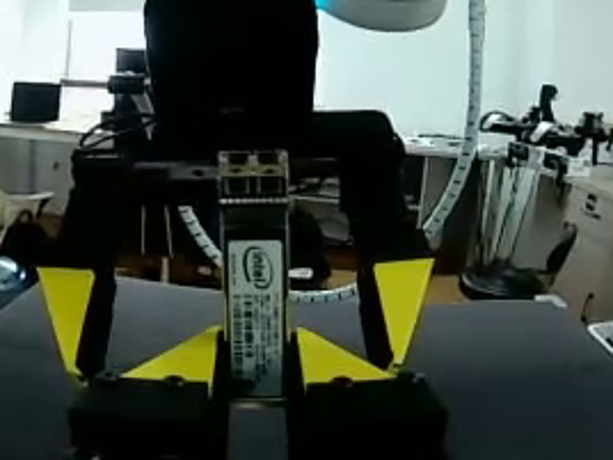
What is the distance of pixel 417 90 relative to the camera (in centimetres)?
281.3

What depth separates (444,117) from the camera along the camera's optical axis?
112.33 inches

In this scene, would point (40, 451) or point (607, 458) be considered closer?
point (40, 451)

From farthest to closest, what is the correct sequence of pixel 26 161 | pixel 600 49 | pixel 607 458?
pixel 26 161 > pixel 600 49 > pixel 607 458

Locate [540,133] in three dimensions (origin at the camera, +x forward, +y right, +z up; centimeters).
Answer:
(192.2, 104.5, 38.3)

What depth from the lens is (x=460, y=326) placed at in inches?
21.55

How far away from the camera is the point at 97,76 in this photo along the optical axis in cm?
280.7

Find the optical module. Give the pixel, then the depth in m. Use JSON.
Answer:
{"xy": [255, 280], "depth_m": 0.110}

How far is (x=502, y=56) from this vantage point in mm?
2732

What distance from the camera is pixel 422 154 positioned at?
248.4 centimetres

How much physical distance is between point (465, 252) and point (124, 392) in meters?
2.812

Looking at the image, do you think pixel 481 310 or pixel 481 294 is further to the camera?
pixel 481 294

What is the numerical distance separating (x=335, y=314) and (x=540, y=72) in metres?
2.812

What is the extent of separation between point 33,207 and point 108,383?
6.984 ft

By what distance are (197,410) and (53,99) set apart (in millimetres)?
2762

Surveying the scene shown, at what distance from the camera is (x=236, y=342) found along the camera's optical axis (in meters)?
0.112

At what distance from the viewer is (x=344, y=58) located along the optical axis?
2770mm

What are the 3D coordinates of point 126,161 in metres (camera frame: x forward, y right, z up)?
(0.184, -0.072, 0.027)
